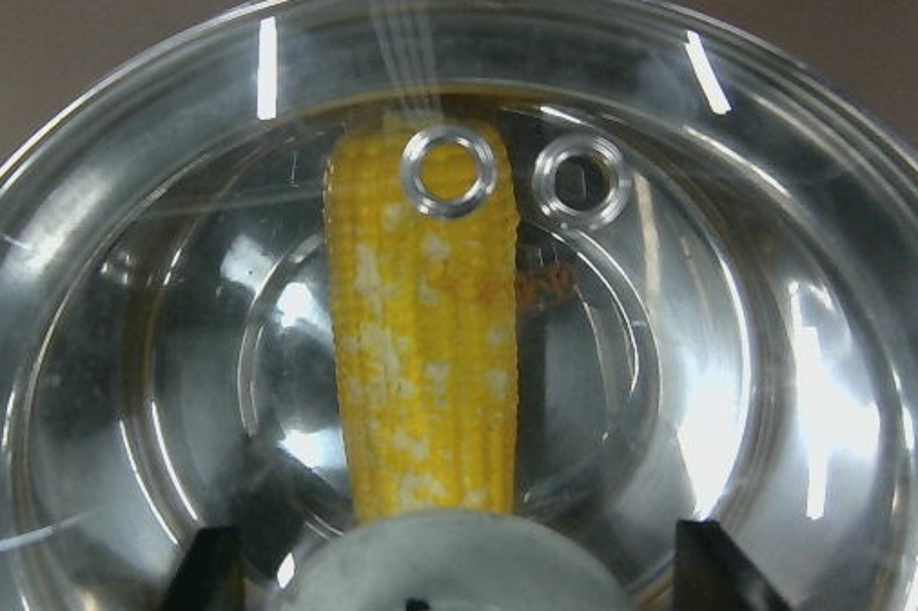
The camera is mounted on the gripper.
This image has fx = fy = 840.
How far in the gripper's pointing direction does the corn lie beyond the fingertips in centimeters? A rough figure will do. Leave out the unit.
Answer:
5
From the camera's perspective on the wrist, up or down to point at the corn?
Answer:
up
